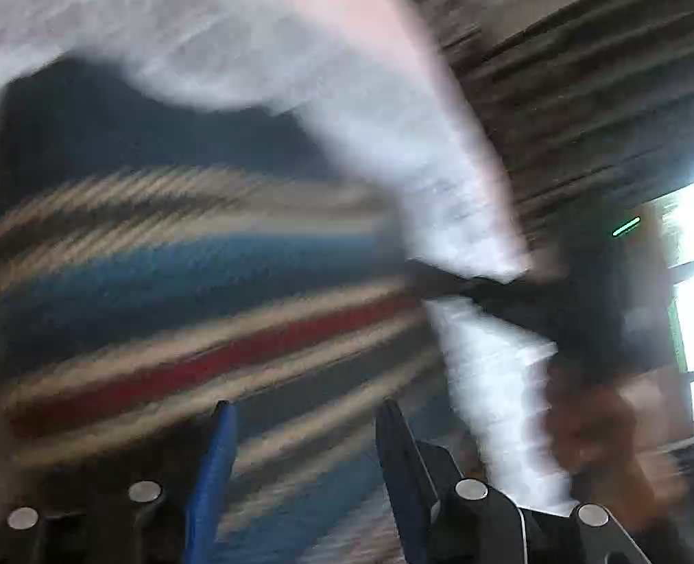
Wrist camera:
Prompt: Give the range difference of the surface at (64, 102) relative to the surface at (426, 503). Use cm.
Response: ~7 centimetres

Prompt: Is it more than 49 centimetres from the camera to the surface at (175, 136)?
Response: nope

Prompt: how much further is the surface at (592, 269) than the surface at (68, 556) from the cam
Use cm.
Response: ~16 centimetres

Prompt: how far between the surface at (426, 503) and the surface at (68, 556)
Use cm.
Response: ~8 centimetres

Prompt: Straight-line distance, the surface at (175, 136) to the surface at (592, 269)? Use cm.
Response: ~25 centimetres

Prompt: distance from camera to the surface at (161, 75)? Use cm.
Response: ~23 centimetres

